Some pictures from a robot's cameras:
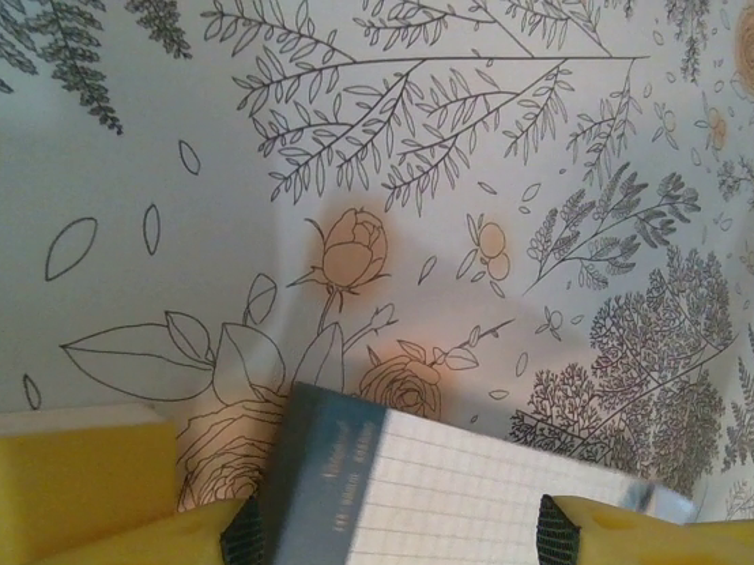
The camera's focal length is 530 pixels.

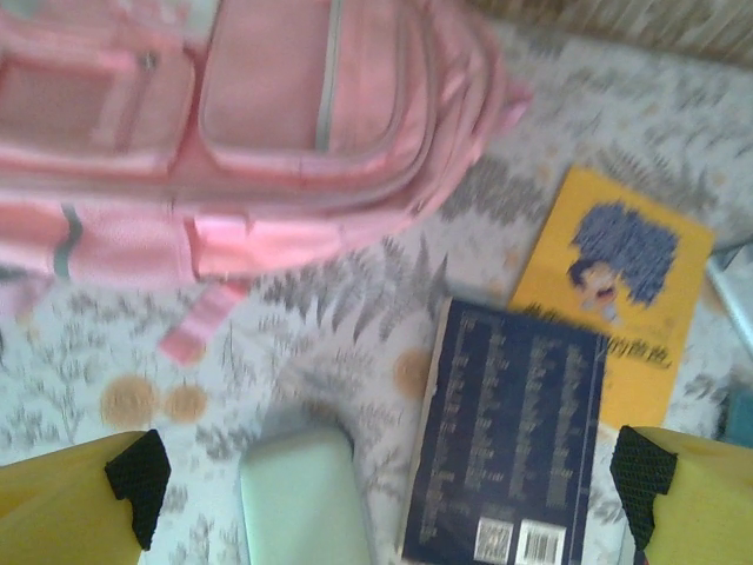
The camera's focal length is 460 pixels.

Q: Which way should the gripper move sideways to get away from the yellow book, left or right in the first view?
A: right
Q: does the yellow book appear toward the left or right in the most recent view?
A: right
